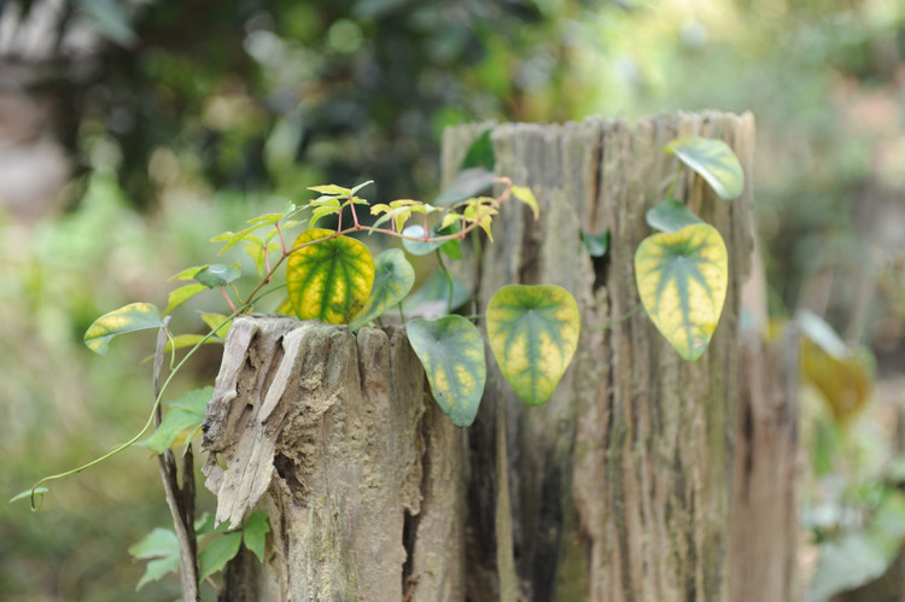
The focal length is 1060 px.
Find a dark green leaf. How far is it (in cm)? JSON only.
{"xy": [532, 337], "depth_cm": 46.8}
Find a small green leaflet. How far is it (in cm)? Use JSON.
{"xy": [683, 285], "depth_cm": 47.3}
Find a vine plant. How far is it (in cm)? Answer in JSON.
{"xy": [387, 281], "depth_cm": 46.7}
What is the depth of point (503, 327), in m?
0.47
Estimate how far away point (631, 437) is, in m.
0.54
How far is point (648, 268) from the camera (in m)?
0.48
